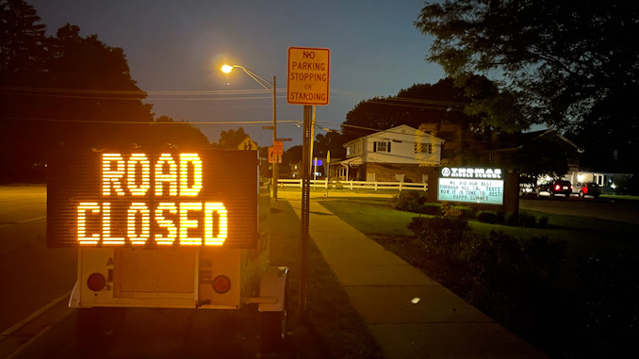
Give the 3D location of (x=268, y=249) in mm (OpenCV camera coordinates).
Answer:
(-658, 894, 5992)

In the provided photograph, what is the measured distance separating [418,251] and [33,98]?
50.4m

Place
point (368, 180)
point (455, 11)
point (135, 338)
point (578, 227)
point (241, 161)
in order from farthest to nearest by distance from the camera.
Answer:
1. point (368, 180)
2. point (578, 227)
3. point (455, 11)
4. point (135, 338)
5. point (241, 161)

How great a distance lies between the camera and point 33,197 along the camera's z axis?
2588cm

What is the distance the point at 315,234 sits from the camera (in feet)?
43.9

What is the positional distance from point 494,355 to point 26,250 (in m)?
10.2

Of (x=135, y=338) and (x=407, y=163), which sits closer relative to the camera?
(x=135, y=338)

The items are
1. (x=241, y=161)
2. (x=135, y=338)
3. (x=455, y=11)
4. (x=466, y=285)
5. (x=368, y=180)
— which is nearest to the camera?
(x=241, y=161)

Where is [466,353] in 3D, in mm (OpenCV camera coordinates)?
(1483, 1764, 4730)

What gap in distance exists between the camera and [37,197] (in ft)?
85.0

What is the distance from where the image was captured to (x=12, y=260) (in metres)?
9.37

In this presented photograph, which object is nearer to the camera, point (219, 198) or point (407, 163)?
point (219, 198)

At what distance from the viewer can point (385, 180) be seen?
52188mm

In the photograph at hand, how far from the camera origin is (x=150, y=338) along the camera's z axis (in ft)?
17.0

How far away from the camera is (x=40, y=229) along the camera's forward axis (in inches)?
545

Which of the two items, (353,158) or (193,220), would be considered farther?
(353,158)

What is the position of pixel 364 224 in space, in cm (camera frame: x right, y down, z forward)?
(154, 155, 1603)

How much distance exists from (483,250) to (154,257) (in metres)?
5.38

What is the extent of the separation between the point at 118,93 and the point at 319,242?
1883 inches

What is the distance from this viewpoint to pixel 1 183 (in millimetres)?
41969

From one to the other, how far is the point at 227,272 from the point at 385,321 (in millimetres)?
2403

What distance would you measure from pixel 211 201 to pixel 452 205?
17.8m

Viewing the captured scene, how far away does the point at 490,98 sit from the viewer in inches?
383
